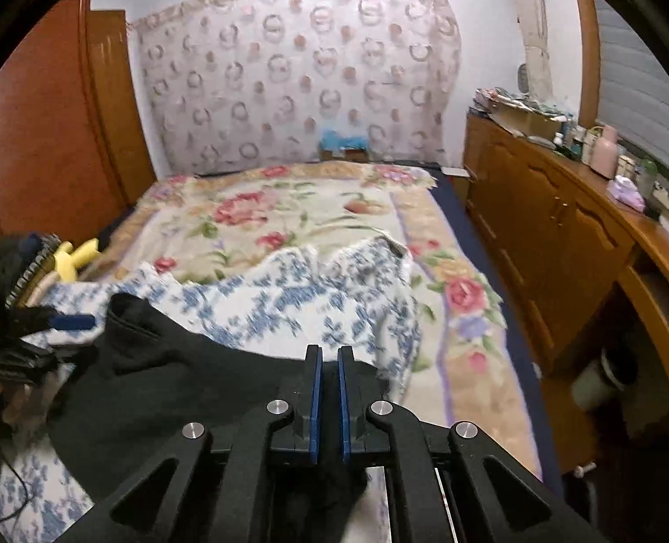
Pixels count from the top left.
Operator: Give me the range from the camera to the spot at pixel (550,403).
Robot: 31.5 in
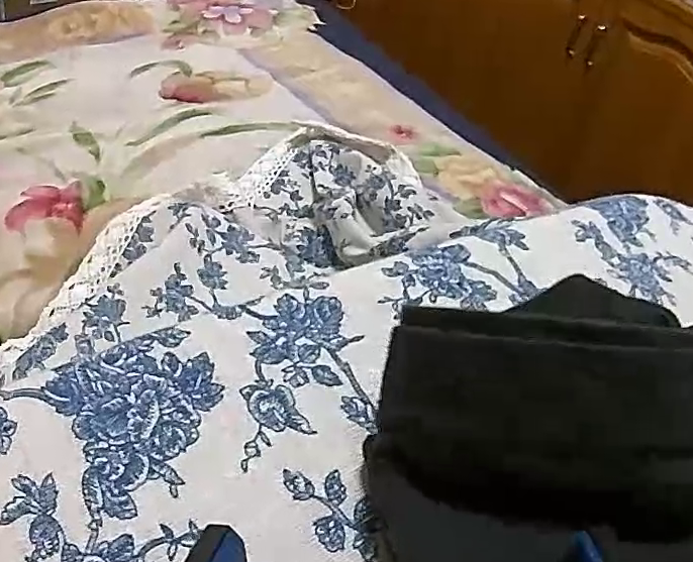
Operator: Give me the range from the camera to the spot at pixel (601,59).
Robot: 45.7 in
